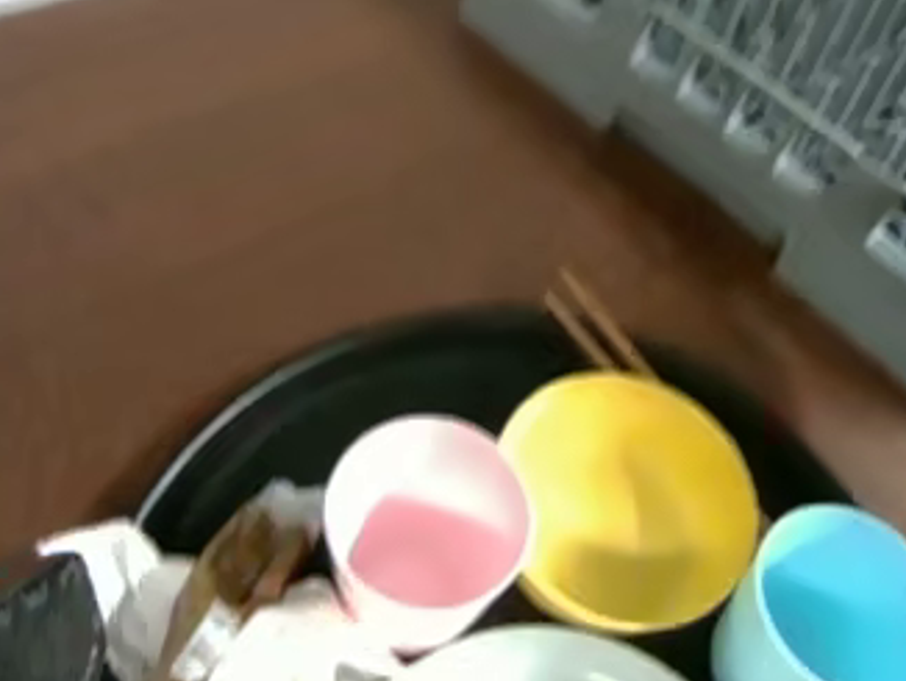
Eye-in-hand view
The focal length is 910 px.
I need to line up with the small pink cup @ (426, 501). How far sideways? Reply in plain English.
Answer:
Laterally, the small pink cup @ (426, 501) lies away from the gripper tips by 4.9cm to the left.
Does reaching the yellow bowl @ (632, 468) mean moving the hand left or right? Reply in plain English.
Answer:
In this image, the yellow bowl @ (632, 468) sits on the gripper's right.
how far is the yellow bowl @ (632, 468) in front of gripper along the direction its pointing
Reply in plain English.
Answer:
The along-axis distance from the fingertips to the yellow bowl @ (632, 468) works out to 28.8cm.
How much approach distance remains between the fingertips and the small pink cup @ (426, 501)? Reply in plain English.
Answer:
Looking down the gripper's axis, the fingertips are behind the small pink cup @ (426, 501) by 22.8cm.
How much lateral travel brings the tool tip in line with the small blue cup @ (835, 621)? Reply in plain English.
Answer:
To line the gripper up with the small blue cup @ (835, 621), it needs to move 12.7cm to the right.
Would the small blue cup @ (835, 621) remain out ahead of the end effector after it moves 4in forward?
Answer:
Yes.
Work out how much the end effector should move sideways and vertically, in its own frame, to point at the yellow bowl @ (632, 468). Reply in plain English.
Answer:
To center the yellow bowl @ (632, 468) on the tool axis, the gripper moves 4.4cm to the right and 20.7cm down.
